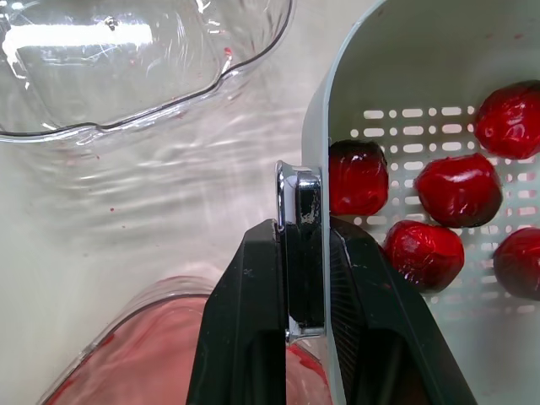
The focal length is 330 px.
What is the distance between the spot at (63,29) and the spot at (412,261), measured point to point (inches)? 8.2 inches or so.
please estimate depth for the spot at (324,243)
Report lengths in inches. Approximately 3.0 inches.
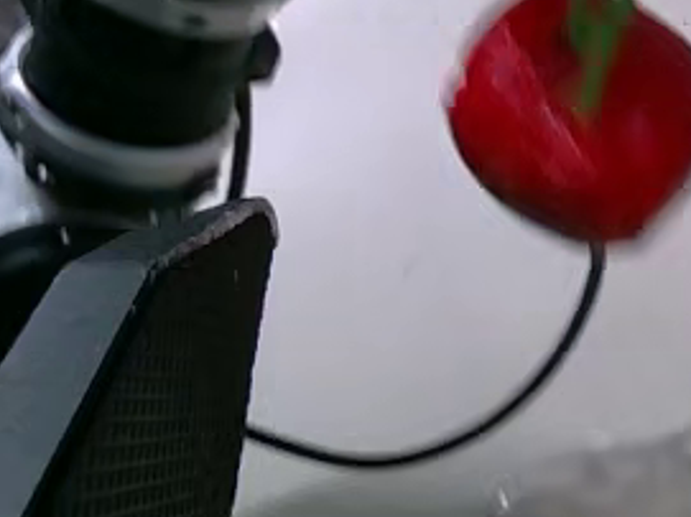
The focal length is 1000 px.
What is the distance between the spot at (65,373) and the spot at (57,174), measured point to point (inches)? 9.0 inches or so.
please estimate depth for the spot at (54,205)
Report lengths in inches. Approximately 11.5 inches.
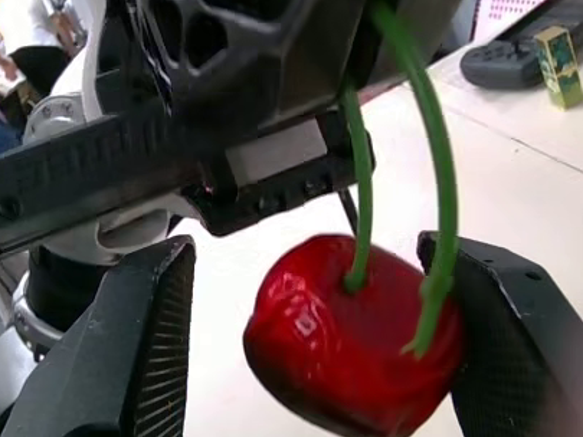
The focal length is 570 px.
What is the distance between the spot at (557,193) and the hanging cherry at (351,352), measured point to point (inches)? 16.0 inches or so.
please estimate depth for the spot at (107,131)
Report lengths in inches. Approximately 4.1 inches.
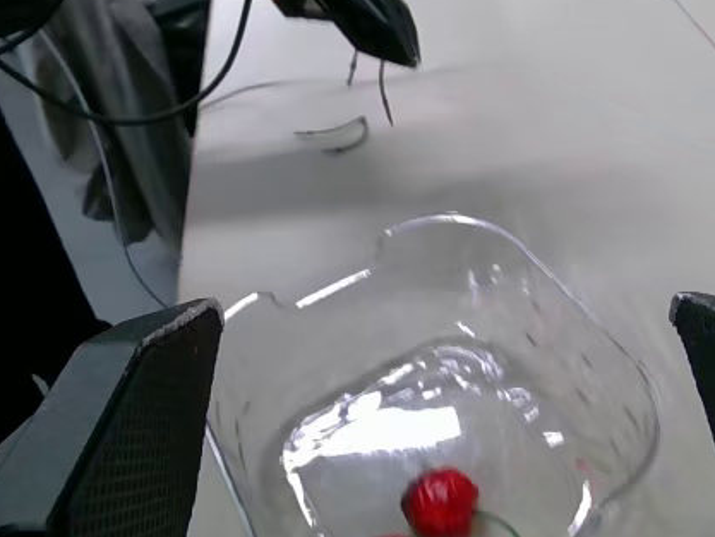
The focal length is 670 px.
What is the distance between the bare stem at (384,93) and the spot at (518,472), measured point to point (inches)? 12.0 inches or so.
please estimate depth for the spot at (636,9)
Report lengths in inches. Approximately 20.3 inches.
